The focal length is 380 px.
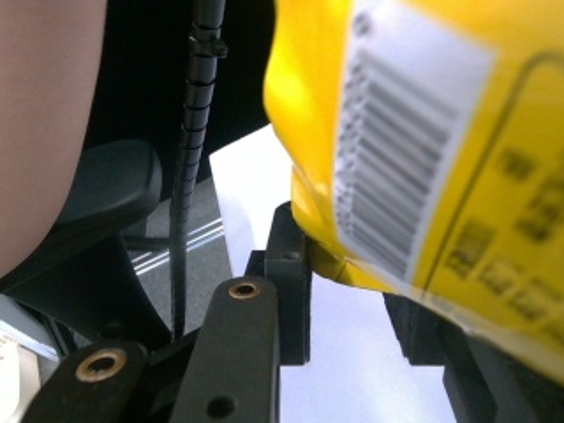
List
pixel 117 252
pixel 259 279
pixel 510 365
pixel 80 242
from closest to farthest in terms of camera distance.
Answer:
pixel 510 365 < pixel 259 279 < pixel 80 242 < pixel 117 252

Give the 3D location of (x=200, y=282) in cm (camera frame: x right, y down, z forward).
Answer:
(-24.1, 21.3, 116.8)

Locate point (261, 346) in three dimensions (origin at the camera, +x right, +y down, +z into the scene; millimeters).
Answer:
(-3, 22, 62)

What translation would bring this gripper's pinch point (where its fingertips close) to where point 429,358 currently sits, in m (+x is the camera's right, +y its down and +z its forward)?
(0.015, 0.027, -0.027)

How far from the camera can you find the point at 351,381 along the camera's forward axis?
0.206 m

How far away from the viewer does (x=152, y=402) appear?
66mm

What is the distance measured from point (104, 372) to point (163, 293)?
1194 millimetres

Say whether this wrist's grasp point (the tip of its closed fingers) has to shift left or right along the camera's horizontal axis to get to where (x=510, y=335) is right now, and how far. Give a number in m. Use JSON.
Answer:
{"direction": "right", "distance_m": 0.022}

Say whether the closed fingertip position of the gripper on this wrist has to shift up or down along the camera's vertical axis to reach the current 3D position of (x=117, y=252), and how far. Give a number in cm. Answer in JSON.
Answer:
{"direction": "down", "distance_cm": 2.6}

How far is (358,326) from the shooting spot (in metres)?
0.224

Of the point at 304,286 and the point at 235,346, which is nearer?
the point at 235,346

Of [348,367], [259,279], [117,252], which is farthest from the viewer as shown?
[117,252]

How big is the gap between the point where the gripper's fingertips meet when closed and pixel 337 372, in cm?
13.2

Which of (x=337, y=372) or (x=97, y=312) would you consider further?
(x=97, y=312)

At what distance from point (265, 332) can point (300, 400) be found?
170 millimetres

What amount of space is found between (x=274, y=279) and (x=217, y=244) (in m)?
1.174

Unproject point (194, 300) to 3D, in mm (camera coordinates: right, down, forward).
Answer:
(-250, 258, 1137)

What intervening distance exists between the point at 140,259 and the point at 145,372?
1.339m

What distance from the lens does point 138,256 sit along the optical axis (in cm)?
133.2

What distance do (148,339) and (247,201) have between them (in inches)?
6.69

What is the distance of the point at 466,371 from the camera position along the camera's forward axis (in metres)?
0.071

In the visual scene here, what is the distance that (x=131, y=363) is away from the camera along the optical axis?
2.51 inches

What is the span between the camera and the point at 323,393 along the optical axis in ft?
0.684

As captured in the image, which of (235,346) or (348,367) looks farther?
(348,367)

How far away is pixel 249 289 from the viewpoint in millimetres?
78

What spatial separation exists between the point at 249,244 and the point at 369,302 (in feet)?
0.356

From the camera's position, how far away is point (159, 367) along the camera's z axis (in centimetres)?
6.9
